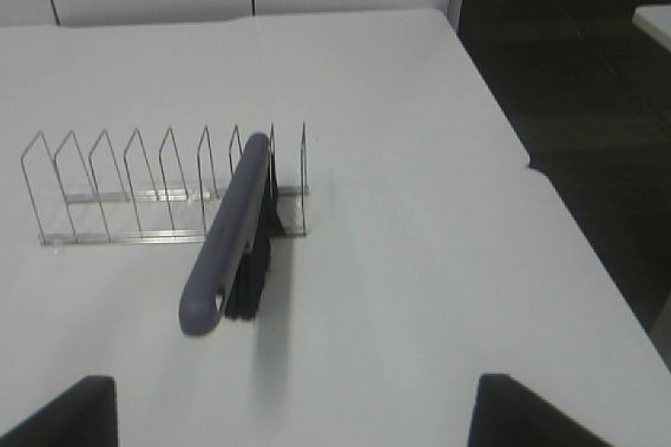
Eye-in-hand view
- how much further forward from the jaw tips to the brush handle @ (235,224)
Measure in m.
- About 0.369 metres.
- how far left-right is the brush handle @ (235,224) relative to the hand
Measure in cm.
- 4.1 centimetres left to line up with the brush handle @ (235,224).
